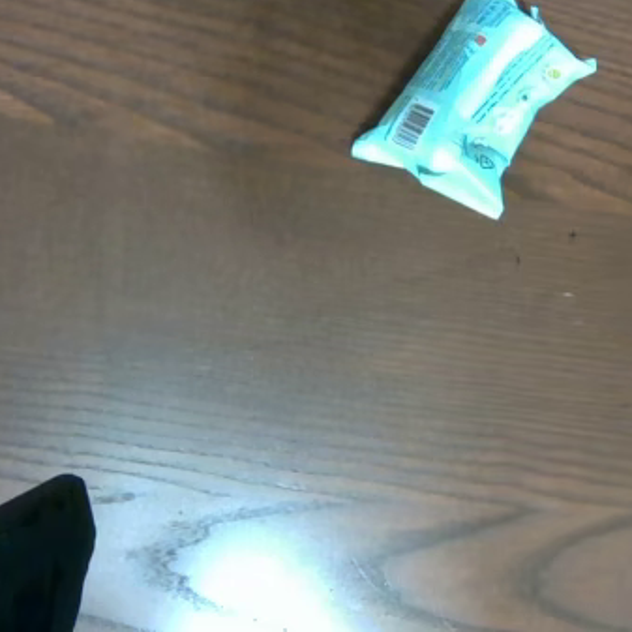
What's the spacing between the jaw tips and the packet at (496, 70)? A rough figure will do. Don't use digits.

Twenty-eight centimetres

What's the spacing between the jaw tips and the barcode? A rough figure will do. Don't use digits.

Twenty-five centimetres

